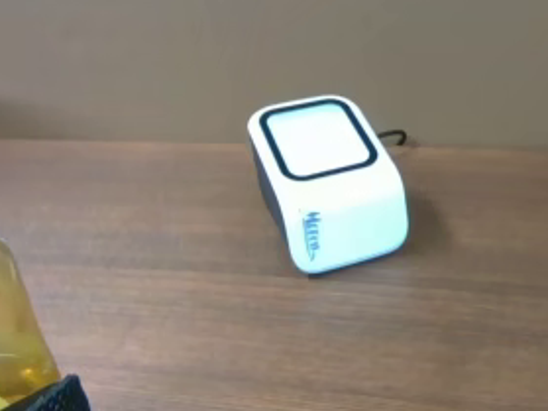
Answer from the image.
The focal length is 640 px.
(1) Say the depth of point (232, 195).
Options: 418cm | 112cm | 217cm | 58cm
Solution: 58cm
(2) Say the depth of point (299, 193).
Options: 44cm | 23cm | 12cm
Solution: 44cm
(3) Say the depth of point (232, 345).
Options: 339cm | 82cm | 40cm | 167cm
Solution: 40cm
